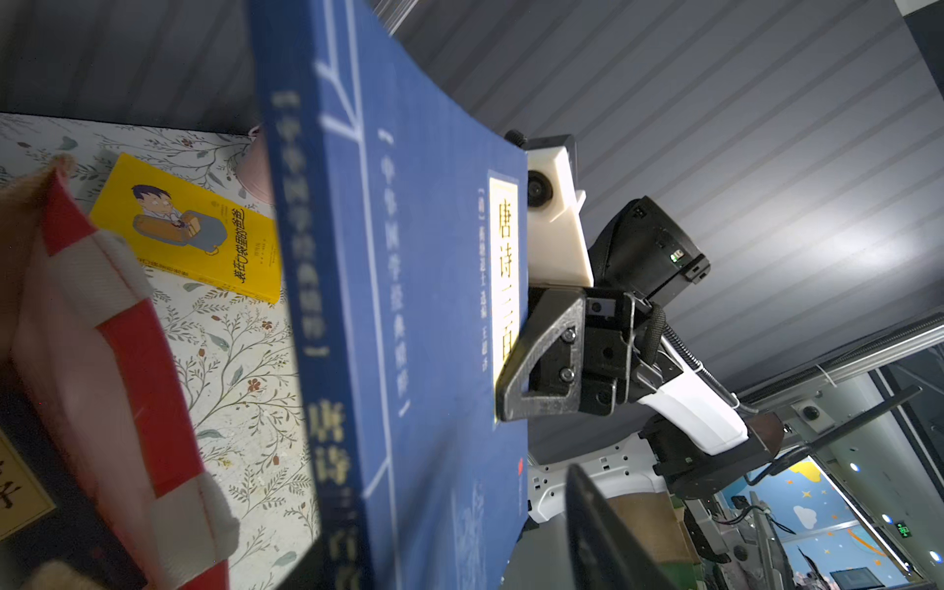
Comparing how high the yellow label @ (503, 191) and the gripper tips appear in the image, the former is higher.
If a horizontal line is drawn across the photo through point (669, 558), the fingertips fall above it.
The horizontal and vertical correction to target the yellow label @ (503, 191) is 0.011 m right and 0.065 m up.
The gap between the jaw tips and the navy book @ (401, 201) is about 0.076 m.
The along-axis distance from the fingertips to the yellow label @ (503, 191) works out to 0.061 m.
